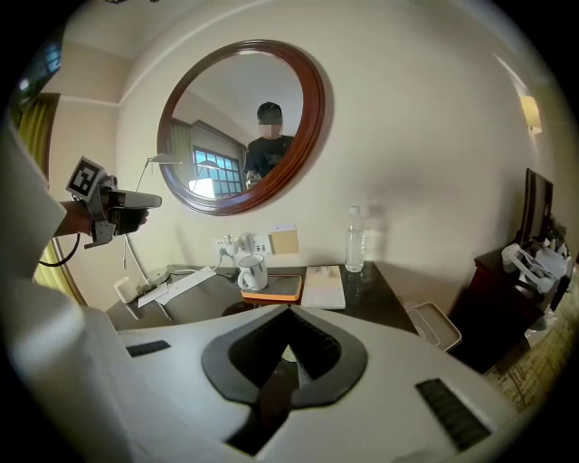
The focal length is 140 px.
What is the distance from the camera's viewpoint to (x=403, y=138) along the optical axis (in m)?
0.337

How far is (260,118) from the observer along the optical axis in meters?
0.383

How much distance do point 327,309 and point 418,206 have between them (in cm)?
49.2

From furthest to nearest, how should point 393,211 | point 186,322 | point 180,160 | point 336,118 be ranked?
point 180,160 > point 393,211 > point 336,118 > point 186,322

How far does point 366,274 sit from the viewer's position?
1.366ft

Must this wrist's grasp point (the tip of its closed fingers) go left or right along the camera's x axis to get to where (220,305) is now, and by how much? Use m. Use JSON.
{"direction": "left", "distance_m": 0.218}

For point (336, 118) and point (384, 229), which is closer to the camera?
point (336, 118)

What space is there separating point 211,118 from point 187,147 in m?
0.169

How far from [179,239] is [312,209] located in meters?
0.705

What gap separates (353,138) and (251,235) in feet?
1.669

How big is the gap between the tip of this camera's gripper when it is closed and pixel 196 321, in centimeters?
38.5

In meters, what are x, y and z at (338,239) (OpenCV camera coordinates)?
(0.170, 0.017, 0.487)

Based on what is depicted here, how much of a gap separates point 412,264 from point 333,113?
666 millimetres

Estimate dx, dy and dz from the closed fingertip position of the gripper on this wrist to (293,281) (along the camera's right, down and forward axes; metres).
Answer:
(0.010, 0.096, 0.313)

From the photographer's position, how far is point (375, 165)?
38.7 centimetres

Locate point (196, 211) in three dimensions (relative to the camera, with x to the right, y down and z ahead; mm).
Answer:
(-414, -102, 516)

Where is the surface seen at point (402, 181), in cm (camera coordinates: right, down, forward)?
(38.4, -18.8, 38.5)

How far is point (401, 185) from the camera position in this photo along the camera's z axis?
391 mm

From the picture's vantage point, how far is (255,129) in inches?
15.66

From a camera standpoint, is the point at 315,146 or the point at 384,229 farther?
the point at 384,229

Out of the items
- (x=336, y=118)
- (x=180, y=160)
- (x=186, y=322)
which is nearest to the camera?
(x=186, y=322)

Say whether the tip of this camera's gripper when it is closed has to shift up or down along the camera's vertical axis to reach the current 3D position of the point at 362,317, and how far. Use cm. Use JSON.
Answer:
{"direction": "down", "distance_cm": 14.4}

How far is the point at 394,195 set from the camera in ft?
1.332

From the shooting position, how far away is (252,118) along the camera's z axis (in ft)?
1.264

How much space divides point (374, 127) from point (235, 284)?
740mm

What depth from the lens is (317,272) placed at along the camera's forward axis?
0.450 metres

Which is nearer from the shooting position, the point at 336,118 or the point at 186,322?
the point at 186,322
